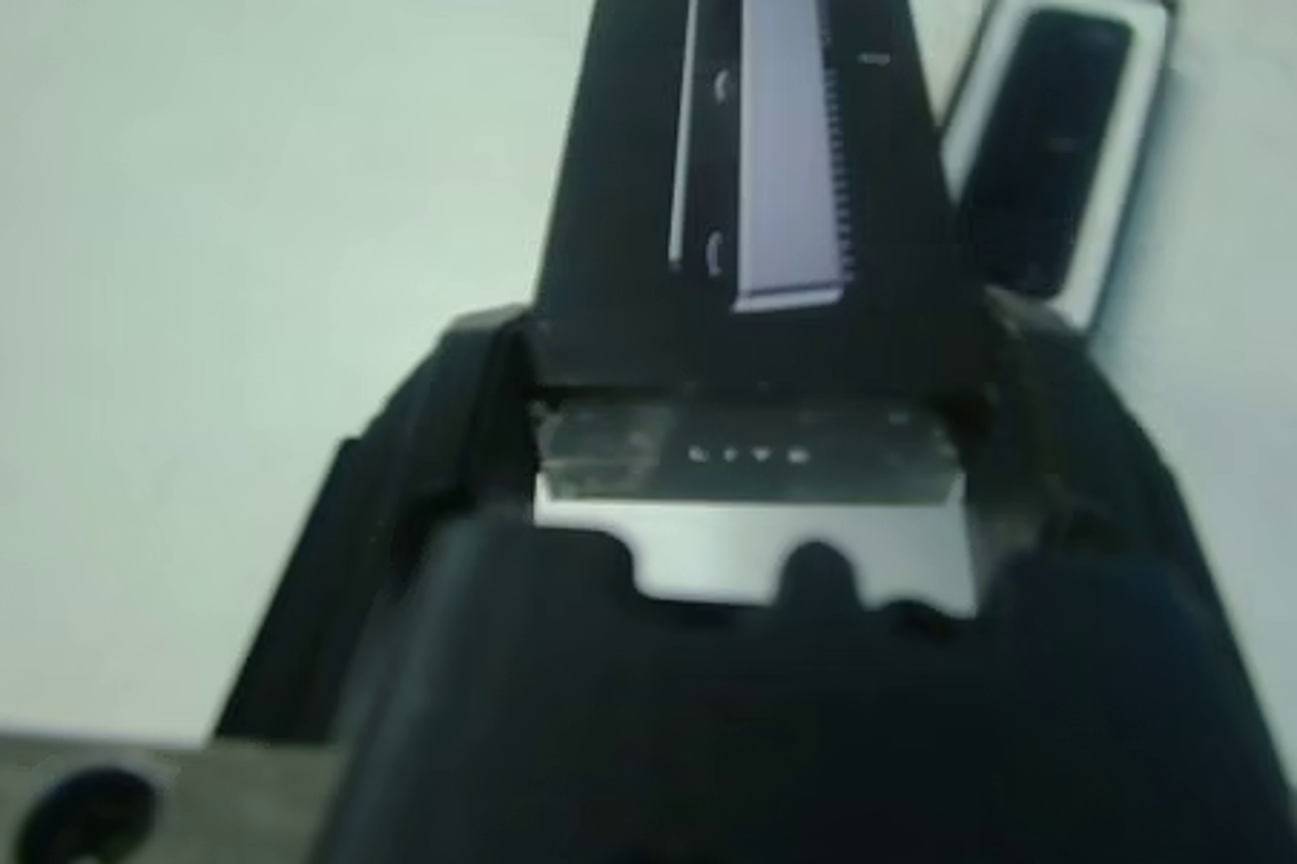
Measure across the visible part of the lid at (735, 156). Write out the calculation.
Actual size ≈ 5.1 cm
Endpoints: (566, 151), (936, 163)
Size in the image = √((936 - 566)² + (163 - 151)²) = 370 px
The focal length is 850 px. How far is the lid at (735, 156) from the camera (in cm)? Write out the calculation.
Distance from the camera = focal length × actual size / size in the image = 850 × 5.1 / 370 = 11.7 cm
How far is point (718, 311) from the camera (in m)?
0.103
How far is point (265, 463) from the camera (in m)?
0.235
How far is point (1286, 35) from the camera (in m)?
0.243
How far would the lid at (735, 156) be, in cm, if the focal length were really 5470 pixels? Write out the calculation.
Distance from the camera = focal length × actual size / size in the image = 5470 × 5.1 / 370 = 75.4 cm
